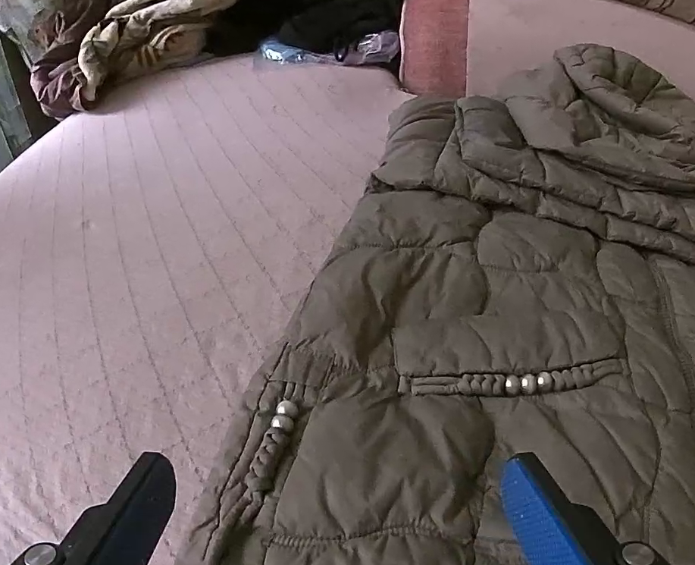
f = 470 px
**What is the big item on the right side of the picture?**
It is a puffy, quilted brownish-grey jacket.

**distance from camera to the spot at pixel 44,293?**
Looks like 353 millimetres.

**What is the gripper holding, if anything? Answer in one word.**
Nothing

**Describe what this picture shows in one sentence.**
A quilted brownish-grey jacket with silvery beads on its trim lies on a pink quilted surface, with a heap of clothes behind it and two gripper fingers at the bottom edge.

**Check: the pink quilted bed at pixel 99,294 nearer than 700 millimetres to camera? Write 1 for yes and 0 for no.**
1

